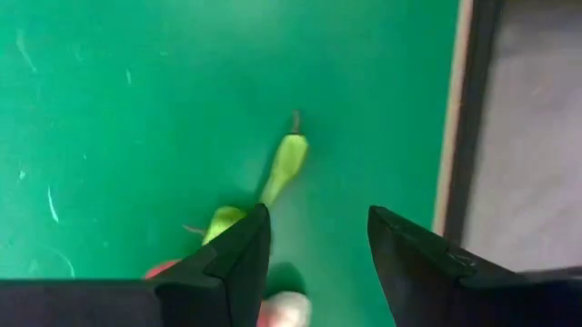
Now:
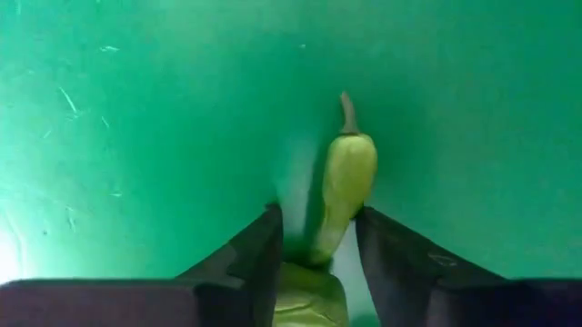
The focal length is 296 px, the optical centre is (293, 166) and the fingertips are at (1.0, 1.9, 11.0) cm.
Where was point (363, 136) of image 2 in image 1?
[302, 136]
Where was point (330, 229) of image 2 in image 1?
[271, 189]
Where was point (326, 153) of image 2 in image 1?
[274, 148]
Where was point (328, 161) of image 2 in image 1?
[278, 150]
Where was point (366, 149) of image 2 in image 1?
[302, 143]
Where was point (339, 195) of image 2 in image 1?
[282, 169]
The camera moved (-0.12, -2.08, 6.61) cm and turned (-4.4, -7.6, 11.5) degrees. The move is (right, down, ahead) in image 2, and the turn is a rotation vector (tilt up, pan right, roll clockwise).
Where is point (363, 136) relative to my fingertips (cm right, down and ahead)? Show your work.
Match in image 1: (302, 136)
Lens distortion: small
Corrected for the turn = (302, 136) rotated by (4.4, 7.6, -11.5) degrees = (333, 107)
Parallax in x = 333 - 363 = -30 px
Pixels from centre = 333 - 293 = 40 px
Depth = (focal length × move right - pixels from centre × move ahead) / parallax = (296 × (-0.12) - 40 × 6.61) / (-30) = (-35.52 - 264.4) / (-30) = -299.92 / (-30) = 10.0 cm
Right of the camera = (x - centre x) × depth / focal length = (363 - 293) × 10.0 / 296 = 2.4 cm
Down from the camera = (y - centre y) × depth / focal length = (136 - 166) × 10.0 / 296 = -1.0 cm
From the fingertips = (right, down, depth) - fingertips = (2.4, -1.0, 10.0) - (1.0, 1.9, 11.0) = (1.4, -2.9, -1.0) cm
Between the fingers? no
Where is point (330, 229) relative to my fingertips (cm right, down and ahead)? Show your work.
Match in image 1: (271, 189)
Lens distortion: small
Corrected for the turn = (271, 189) rotated by (4.4, 7.6, -11.5) degrees = (313, 166)
Parallax in y = 166 - 229 = -63 px
Pixels from centre = 166 - 166 = 0 px
Depth = (focal length × move down - pixels from centre × move ahead) / parallax = (296 × (-2.08) - 0 × 6.61) / (-63) = (-615.68 - 0) / (-63) = -615.68 / (-63) = 9.8 cm
Right of the camera = (x - centre x) × depth / focal length = (330 - 293) × 9.8 / 296 = 1.2 cm
Down from the camera = (y - centre y) × depth / focal length = (229 - 166) × 9.8 / 296 = 2.1 cm
From the fingertips = (right, down, depth) - fingertips = (1.2, 2.1, 9.8) - (1.0, 1.9, 11.0) = (0.2, 0.2, -1.2) cm
Between the fingers? yes
